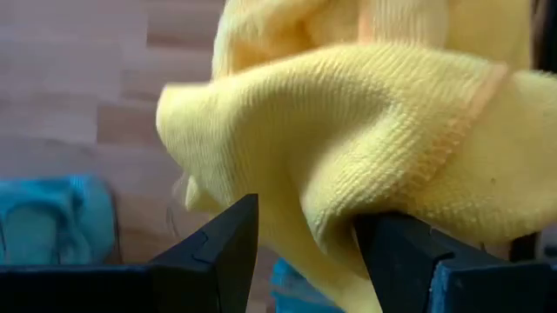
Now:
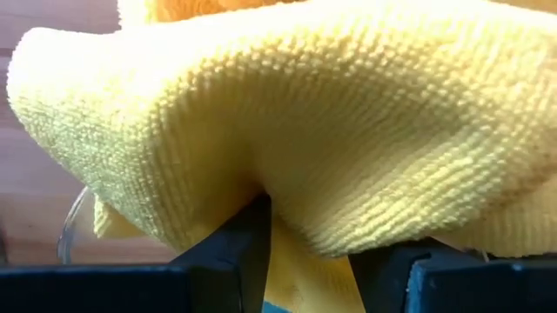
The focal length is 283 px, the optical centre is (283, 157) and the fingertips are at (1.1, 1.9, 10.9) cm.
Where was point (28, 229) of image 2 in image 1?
[132, 220]
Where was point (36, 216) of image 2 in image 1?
[139, 210]
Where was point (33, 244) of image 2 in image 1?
[134, 231]
